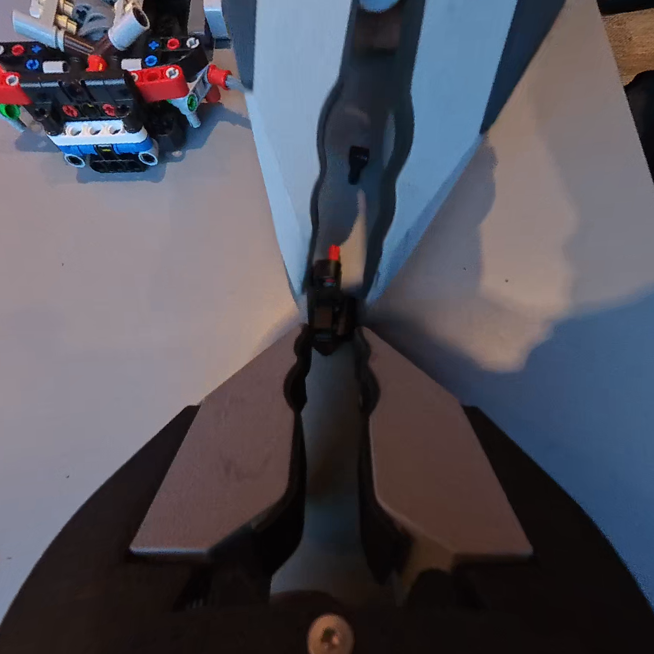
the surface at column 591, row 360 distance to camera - 14.8 centimetres.
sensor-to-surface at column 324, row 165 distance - 12.6 centimetres.
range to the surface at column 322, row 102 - 12.0 centimetres.
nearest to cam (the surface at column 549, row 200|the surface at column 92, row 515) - The surface at column 92, row 515.
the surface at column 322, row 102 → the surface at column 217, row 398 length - 8.9 centimetres.
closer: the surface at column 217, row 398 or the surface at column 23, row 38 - The surface at column 217, row 398.
